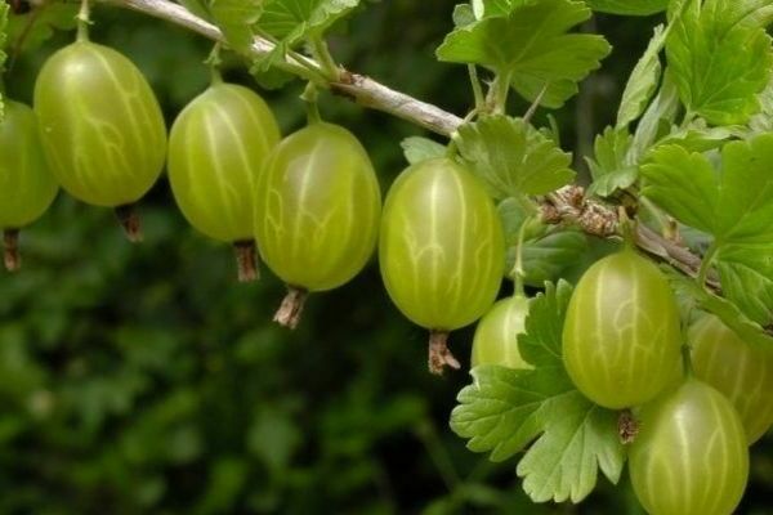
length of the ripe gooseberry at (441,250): 2.9 cm
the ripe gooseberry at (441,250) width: 1.7 cm
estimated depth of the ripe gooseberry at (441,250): 27.6 cm
